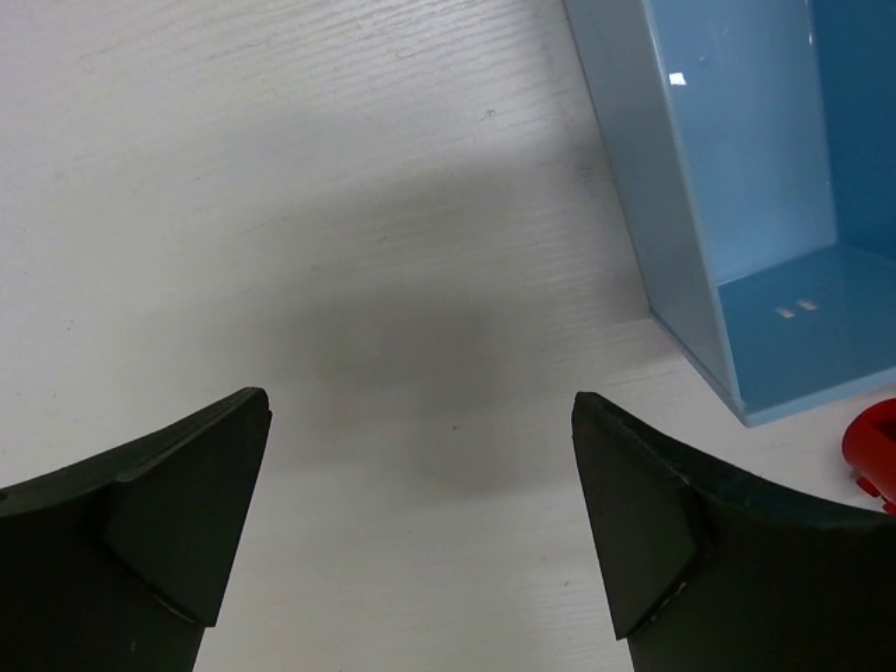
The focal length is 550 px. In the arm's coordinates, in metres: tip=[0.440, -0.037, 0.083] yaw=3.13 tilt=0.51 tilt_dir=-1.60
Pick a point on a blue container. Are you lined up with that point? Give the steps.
Blue container: pixel (728, 196)
Where the gripper would land: (424, 318)
Gap right in the image ≈ 0.109 m
Gap up in the image ≈ 0.046 m
Image right, in the arm's axes = (cos(yaw), sin(yaw)) = (cos(3.13), sin(3.13)) = (-1.000, 0.012)
Image up, in the arm's axes = (-sin(yaw), cos(yaw)) = (-0.012, -1.000)
Move = gap right × image right + gap up × image up = 0.109 × (-1.000, 0.012) + 0.046 × (-0.012, -1.000) = (-0.110, -0.045) m
Goal = tip + move = (0.440, -0.037) + (-0.110, -0.045) = (0.330, -0.082) m
Length of the move = √((-0.110)² + (-0.045)²) = 0.119 m
Lined up (within 0.02 m)? 0.119 ≥ 0.02, so no
